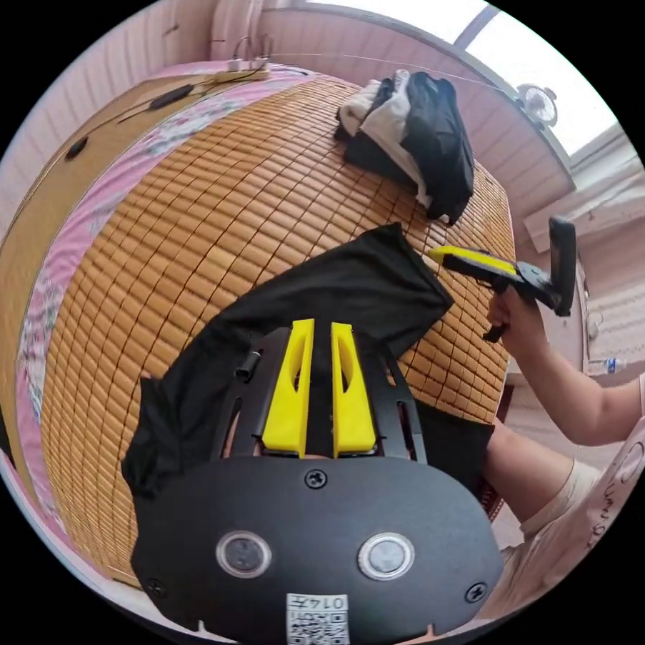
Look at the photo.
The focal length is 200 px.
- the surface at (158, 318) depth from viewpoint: 22 centimeters
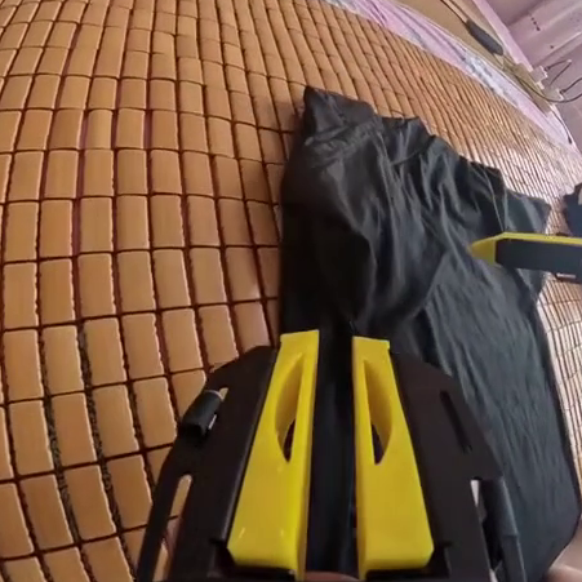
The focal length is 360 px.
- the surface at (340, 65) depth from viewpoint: 44 centimeters
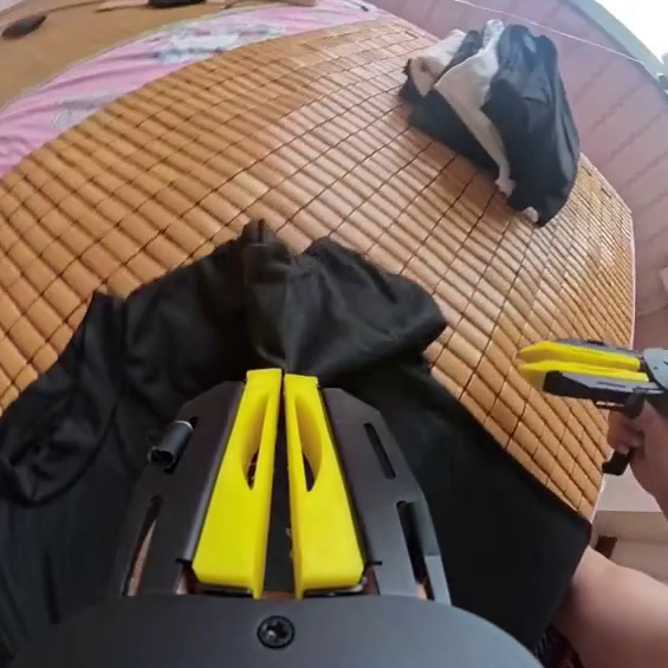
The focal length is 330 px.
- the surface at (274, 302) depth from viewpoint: 27 centimeters
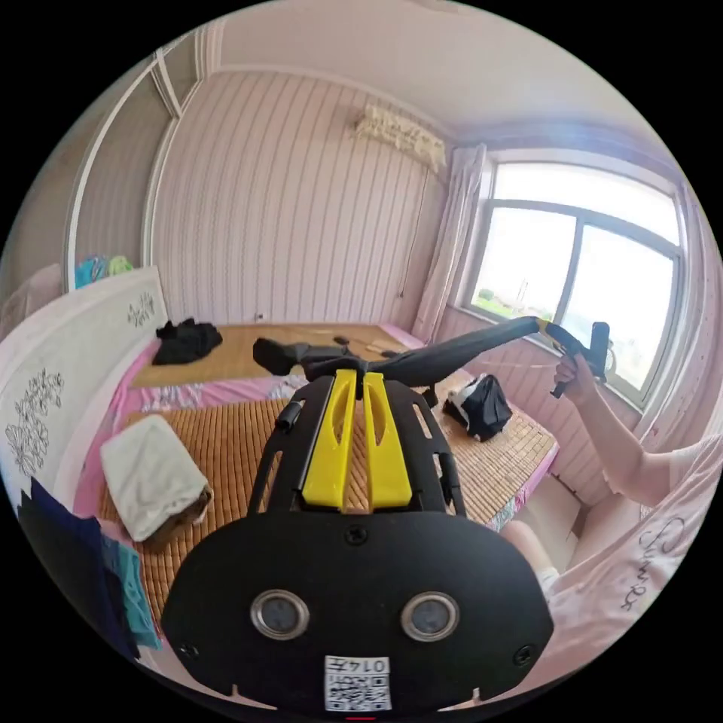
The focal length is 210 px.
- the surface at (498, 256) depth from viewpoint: 184 centimeters
